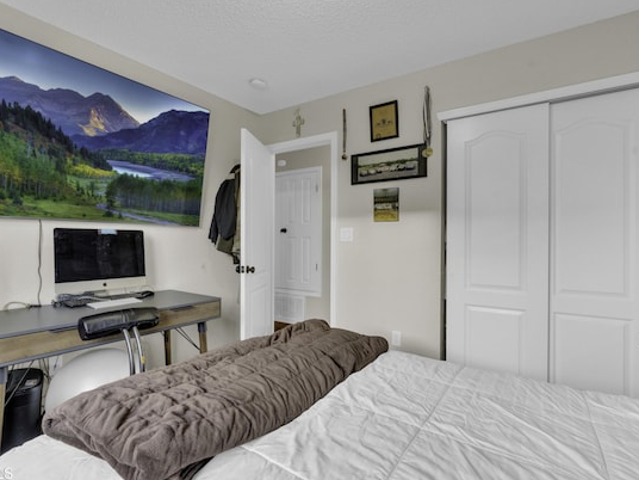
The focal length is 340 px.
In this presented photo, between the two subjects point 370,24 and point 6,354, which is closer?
point 6,354

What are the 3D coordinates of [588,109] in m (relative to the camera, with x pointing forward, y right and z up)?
(2.07, 1.59, 0.77)

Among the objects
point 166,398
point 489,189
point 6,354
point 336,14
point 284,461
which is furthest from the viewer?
point 489,189

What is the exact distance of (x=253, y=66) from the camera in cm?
250

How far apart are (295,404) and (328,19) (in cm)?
202

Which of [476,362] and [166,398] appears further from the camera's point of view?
[476,362]

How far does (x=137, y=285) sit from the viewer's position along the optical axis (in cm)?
231

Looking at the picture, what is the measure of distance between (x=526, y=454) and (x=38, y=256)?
2442mm

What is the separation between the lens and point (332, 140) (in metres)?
2.97

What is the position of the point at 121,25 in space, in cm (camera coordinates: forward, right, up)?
(201, -119, 128)

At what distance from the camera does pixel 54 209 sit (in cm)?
198

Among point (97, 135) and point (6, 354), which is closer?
point (6, 354)

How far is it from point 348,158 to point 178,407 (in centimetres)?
238

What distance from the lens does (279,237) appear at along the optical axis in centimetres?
450

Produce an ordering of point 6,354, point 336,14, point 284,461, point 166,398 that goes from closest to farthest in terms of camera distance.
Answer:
point 284,461 → point 166,398 → point 6,354 → point 336,14

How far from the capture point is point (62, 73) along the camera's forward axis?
77.7 inches

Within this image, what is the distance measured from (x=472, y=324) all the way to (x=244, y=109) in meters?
2.71

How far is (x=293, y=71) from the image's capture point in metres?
2.57

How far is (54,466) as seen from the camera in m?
0.76

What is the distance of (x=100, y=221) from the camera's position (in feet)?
7.29

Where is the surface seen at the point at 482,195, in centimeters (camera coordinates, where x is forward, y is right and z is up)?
(233, 110, 30)

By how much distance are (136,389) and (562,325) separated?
2.31 m

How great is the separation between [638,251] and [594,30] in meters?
1.30
